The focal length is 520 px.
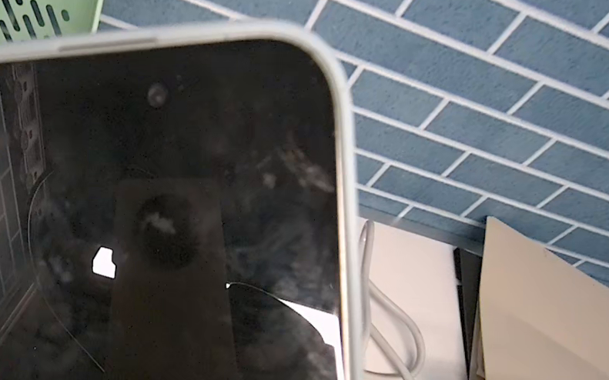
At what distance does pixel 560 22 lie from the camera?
513 mm

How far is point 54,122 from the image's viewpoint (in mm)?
70

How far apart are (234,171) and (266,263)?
0.043 ft

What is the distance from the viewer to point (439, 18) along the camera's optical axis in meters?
0.496

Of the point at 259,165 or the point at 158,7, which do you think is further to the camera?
the point at 158,7

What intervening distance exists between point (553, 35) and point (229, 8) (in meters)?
0.264

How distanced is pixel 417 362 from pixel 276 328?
45.6 centimetres

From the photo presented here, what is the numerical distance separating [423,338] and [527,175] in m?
0.203

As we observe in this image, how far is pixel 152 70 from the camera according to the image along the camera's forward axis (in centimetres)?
7.3

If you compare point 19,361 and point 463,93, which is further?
point 463,93

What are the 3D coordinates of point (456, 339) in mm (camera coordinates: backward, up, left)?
(-557, -141, -140)

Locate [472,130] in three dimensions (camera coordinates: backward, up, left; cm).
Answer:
(-57.8, 4.7, -14.8)

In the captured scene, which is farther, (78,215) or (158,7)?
(158,7)

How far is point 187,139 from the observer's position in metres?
0.074

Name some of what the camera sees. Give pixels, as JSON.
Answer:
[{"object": "pale case", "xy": [127, 302]}]

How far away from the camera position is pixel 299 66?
0.251ft

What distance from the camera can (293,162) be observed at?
7.6 cm

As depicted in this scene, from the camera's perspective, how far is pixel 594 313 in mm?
659
